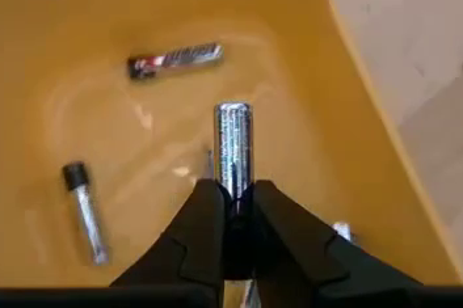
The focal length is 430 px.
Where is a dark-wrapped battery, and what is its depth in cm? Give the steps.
Location: (176, 59)
Opposite edges: (127, 70), (223, 53)
Size in the image = √((223 − 127)² + (70 − 53)²) = 97 px
Real size ≈ 4.4 cm
Depth = focal length × real size ÷ size in the image = 430 × 4.4 ÷ 97 = 19.5 cm
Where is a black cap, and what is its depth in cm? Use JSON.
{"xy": [76, 174], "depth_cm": 17.4}
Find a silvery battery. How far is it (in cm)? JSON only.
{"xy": [231, 148], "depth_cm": 9.1}
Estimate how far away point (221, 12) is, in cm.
19.5
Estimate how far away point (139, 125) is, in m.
0.190
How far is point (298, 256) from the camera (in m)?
0.067
